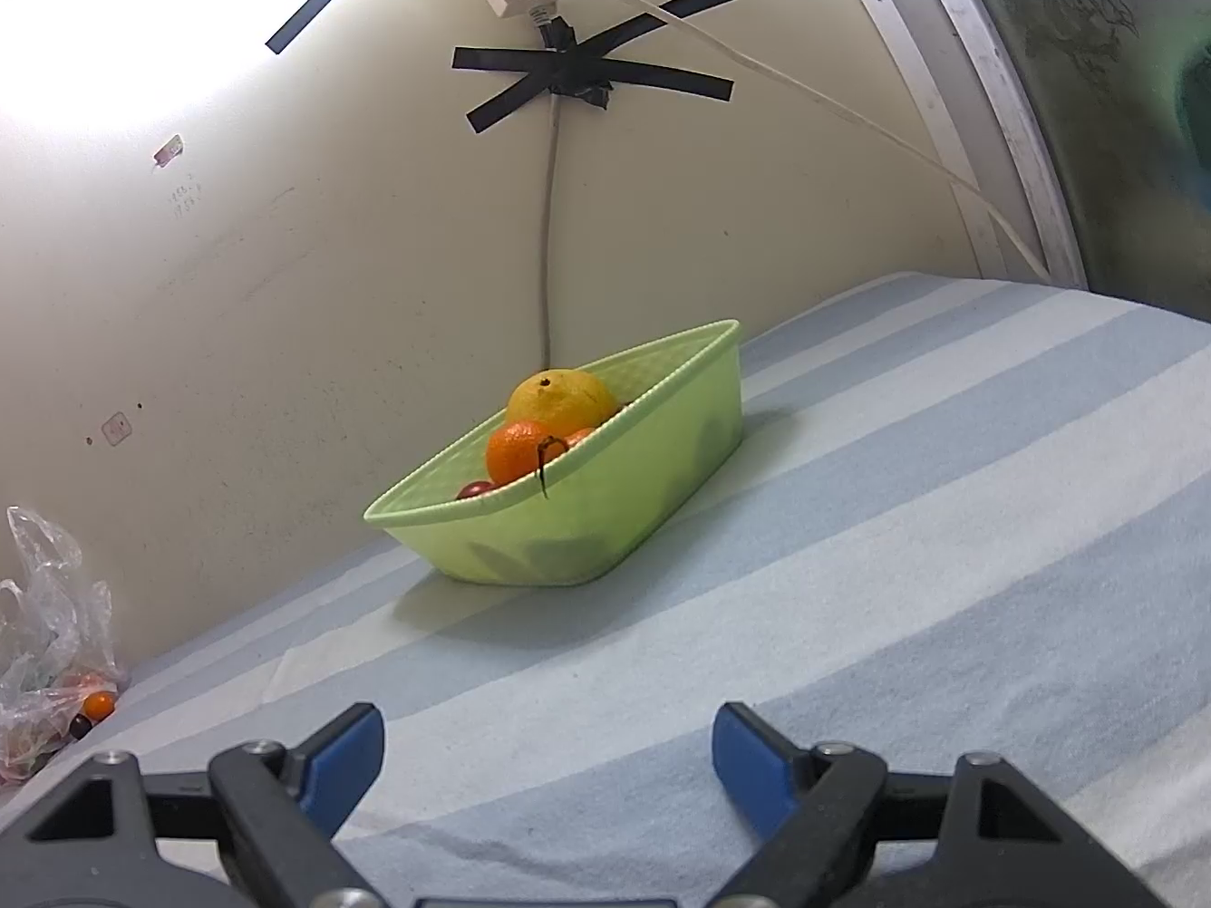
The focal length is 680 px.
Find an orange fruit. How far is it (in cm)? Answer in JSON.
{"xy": [518, 449], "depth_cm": 30.6}
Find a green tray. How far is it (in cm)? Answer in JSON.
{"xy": [639, 465], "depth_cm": 26.3}
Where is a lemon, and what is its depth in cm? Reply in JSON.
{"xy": [563, 400], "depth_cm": 36.2}
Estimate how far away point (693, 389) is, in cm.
27.5
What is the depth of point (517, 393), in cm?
37.8
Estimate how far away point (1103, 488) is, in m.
0.147
